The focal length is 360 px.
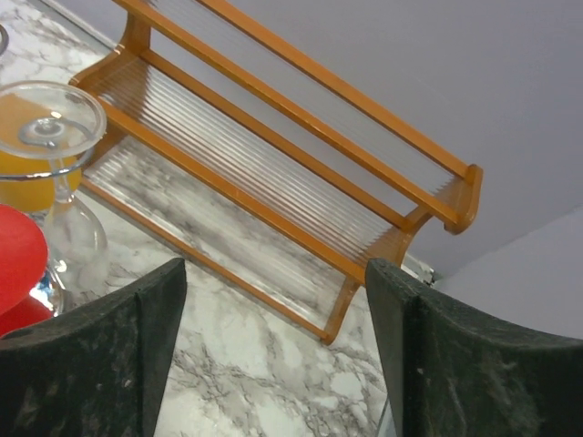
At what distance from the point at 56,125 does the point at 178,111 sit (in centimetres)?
37.0

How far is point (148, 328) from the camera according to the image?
0.105 meters

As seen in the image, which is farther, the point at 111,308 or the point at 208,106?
the point at 208,106

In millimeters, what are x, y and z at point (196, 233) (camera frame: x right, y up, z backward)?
(-160, -22, -593)

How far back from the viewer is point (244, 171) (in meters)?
0.659

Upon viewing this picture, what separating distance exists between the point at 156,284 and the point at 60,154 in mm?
154

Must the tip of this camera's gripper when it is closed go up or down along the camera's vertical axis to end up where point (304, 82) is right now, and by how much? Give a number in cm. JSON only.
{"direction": "up", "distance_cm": 19.2}

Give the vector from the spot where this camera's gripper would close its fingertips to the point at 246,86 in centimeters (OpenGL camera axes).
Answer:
(-4.3, 16.0, -23.1)

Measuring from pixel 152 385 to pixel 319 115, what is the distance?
1.312 feet

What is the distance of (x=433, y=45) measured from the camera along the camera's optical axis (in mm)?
468

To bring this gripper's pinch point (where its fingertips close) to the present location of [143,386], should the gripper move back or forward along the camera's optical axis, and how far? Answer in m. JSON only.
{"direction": "back", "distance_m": 0.047}

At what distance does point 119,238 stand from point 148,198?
84mm

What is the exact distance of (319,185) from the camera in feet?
1.984

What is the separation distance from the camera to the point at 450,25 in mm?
445

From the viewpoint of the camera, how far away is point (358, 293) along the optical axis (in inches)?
25.67

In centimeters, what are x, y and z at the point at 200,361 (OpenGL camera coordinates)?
(-13.0, -20.0, -50.3)

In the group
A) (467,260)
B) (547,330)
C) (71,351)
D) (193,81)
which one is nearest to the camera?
(71,351)

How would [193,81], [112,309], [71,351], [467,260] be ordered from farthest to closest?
[467,260] → [193,81] → [112,309] → [71,351]

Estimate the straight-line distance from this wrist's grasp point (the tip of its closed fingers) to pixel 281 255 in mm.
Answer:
484

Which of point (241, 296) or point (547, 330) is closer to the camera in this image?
point (547, 330)

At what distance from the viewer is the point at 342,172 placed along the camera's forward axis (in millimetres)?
563

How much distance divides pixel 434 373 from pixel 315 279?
557 mm

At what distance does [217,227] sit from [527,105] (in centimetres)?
49.0

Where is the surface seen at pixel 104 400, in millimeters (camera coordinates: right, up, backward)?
(-43, -41, -81)

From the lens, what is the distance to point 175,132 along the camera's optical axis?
0.586 meters

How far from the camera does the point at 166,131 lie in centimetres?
58.1

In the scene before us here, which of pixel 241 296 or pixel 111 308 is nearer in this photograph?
pixel 111 308
